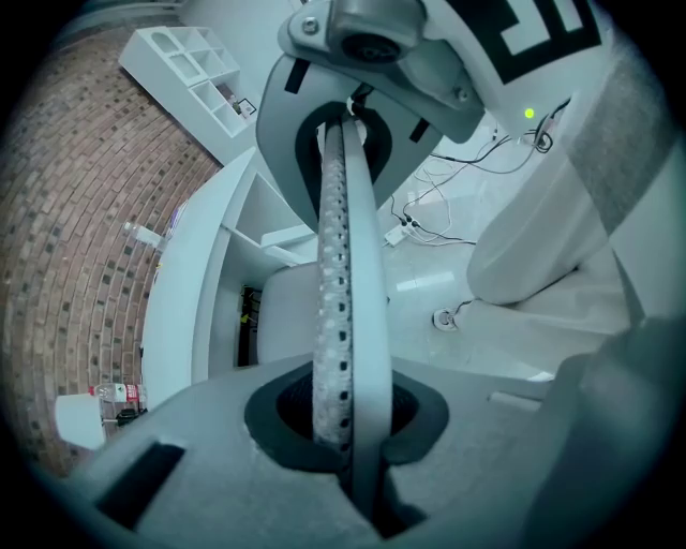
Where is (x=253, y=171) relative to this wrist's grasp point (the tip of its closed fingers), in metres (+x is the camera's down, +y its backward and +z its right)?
(-0.465, -0.440, -0.372)

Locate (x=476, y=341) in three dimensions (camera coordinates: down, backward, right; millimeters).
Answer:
(340, -616, 647)

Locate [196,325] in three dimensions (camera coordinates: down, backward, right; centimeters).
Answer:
(12.6, -29.2, -34.1)

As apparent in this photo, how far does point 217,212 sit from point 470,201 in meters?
1.327

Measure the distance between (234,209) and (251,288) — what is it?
811 millimetres

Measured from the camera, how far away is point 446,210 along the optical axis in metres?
0.890

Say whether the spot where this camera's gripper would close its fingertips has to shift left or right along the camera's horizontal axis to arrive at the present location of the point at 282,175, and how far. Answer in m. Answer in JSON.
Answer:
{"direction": "left", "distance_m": 0.043}

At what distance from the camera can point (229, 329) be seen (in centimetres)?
76.0

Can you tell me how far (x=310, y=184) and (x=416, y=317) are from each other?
83.0 cm

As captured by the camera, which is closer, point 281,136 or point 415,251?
point 281,136

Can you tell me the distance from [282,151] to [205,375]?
1.633 ft

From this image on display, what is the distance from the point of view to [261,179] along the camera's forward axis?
0.605 m

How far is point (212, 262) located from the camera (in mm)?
378

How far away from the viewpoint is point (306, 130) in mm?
68

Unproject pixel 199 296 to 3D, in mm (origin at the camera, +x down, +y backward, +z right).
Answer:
(64, -331, -363)

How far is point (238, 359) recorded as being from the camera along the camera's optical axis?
945 millimetres

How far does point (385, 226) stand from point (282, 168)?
0.990m

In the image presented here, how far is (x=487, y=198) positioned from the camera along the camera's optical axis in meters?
0.816

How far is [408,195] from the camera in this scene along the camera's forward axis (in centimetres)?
101.1

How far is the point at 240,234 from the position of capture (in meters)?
0.481

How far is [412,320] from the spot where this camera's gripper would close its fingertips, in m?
0.767

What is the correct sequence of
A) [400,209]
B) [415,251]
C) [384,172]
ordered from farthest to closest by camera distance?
[400,209] > [415,251] > [384,172]

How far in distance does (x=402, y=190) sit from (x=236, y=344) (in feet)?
5.286

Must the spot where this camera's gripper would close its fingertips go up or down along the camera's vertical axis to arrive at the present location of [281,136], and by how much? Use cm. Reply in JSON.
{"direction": "up", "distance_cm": 12.3}

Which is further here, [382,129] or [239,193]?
[239,193]

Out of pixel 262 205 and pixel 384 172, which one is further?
pixel 262 205

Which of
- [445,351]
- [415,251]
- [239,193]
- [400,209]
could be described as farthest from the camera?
[400,209]
